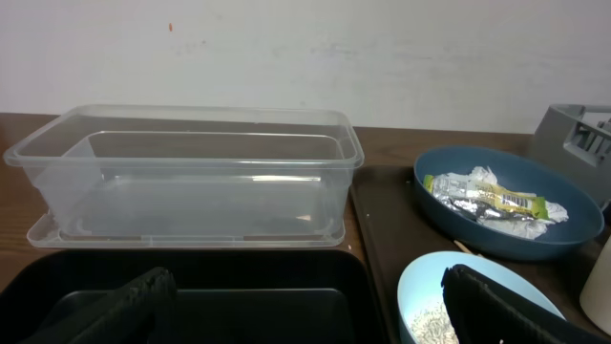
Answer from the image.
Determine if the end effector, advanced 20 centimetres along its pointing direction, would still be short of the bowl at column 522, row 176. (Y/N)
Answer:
Y
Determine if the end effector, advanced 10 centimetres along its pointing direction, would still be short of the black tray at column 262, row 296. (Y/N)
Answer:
Y
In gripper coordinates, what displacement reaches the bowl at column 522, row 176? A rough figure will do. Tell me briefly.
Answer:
Shift 0.29 metres right, 0.12 metres down and 0.31 metres forward.
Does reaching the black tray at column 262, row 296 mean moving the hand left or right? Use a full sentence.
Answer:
Relative to the gripper, the black tray at column 262, row 296 is on the left.
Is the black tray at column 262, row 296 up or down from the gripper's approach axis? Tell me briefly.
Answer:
Move the gripper down.
